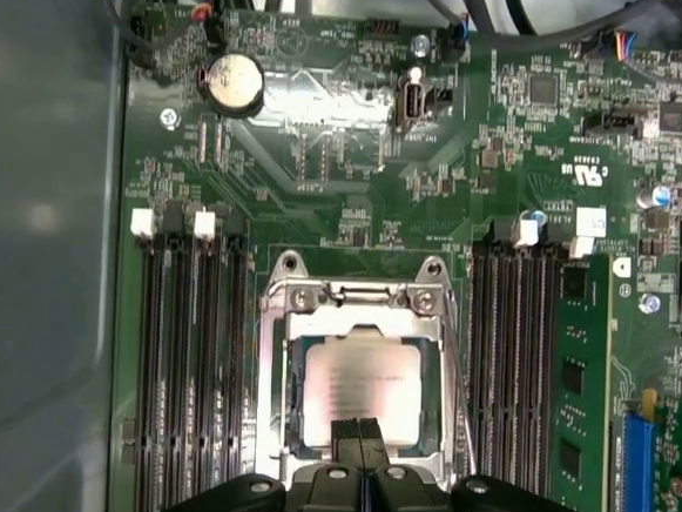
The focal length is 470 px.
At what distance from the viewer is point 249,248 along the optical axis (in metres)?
0.17

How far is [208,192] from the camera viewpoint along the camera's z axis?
0.17 metres

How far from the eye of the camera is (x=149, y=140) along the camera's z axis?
0.556 ft

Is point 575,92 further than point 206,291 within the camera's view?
Yes

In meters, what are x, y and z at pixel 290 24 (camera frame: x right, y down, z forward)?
(-0.019, -0.089, 0.177)

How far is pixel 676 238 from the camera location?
197 millimetres

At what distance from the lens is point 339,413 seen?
170mm

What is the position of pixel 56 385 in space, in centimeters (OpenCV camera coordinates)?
(-8.1, 3.7, 13.1)

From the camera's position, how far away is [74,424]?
0.14 metres

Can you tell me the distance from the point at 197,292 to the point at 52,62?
0.08m

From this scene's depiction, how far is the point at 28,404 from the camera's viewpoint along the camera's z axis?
116 millimetres

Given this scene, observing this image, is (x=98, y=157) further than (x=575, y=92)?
No

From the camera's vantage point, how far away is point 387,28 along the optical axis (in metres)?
0.18

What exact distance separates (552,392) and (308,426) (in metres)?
0.10

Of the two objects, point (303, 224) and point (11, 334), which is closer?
point (11, 334)

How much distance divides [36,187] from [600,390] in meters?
0.18

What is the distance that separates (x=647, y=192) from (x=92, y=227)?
211mm

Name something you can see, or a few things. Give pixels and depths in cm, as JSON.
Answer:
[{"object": "motherboard", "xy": [344, 201], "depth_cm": 17.9}, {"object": "cpu", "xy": [363, 383], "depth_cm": 17.1}, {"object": "socket", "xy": [277, 351], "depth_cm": 17.3}]
